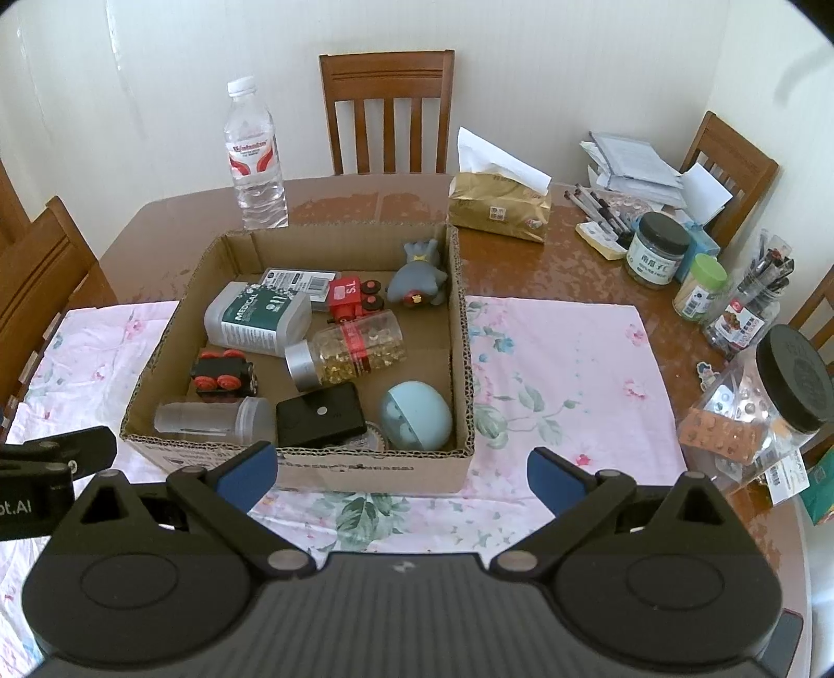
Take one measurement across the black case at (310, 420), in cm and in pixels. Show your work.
True size ≈ 6.8 cm
Opposite edges: (276, 429), (362, 408)
Apparent size = sqrt((362 - 276)^2 + (429 - 408)^2) = 89 px
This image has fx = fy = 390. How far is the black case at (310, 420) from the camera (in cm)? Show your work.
Distance = focal length * true size / apparent size = 390 * 6.8 / 89 = 29.8 cm
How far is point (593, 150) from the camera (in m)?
0.96
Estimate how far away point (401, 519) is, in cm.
27.1
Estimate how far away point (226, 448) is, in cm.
22.4
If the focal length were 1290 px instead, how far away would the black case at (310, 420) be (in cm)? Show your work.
Distance = focal length * true size / apparent size = 1290 * 6.8 / 89 = 98.6 cm
